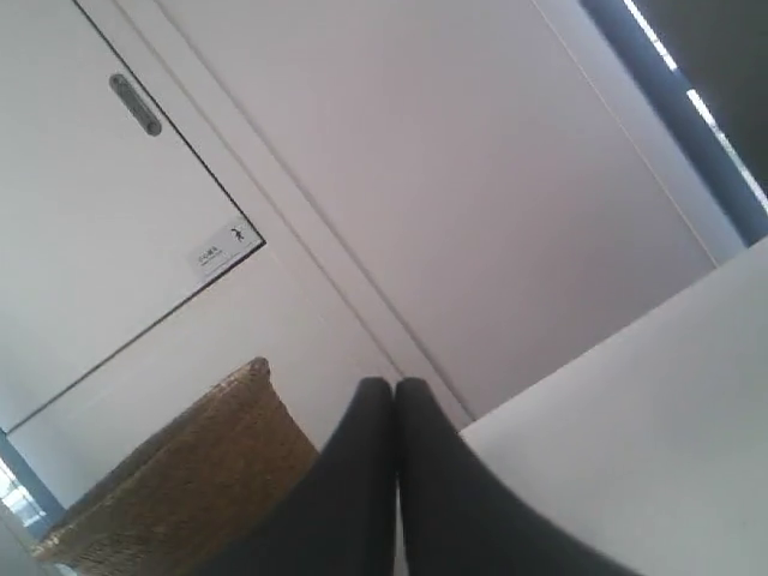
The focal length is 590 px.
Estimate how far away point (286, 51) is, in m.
1.191
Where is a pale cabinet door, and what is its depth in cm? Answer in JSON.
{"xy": [121, 240], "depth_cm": 130.0}
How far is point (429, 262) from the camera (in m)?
1.234
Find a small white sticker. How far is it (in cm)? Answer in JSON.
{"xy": [225, 249], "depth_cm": 127.7}
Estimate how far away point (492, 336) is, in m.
1.247
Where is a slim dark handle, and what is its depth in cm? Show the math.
Location: (136, 105)
Endpoints: (112, 75), (159, 134)
Span in pixels = sqrt((159 - 112)^2 + (134 - 75)^2) = 75 px
Actual span: about 15.2 cm
Distance = focal length * actual span / span in pixels = 590 * 15.2 / 75 = 119.6 cm
